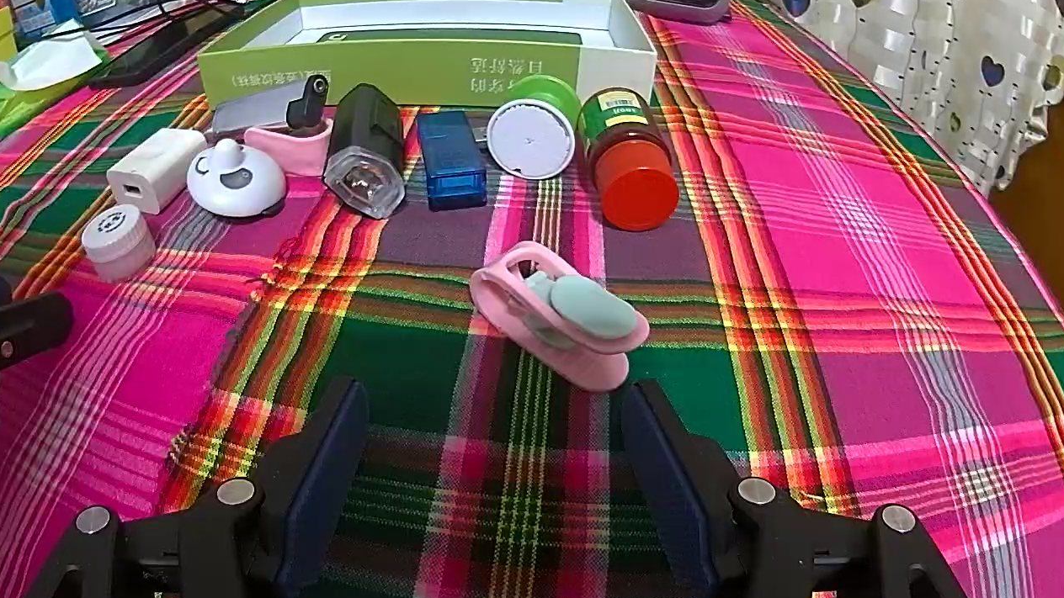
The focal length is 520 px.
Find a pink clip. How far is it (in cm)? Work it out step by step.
Location: (595, 364)
Endpoints: (489, 265), (628, 365)
Size in the image = √((628 − 489)² + (365 − 265)²) = 171 px
Actual size ≈ 4.5 cm
Depth = focal length × actual size / size in the image = 520 × 4.5 / 171 = 13.7 cm
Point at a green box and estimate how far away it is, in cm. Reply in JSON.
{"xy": [432, 42], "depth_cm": 22.4}
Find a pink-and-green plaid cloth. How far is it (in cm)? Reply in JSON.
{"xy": [848, 319], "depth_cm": 14.4}
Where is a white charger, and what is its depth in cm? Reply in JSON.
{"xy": [146, 178], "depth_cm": 17.5}
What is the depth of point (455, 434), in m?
0.120
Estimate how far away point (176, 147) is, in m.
0.192
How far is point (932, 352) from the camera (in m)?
0.131
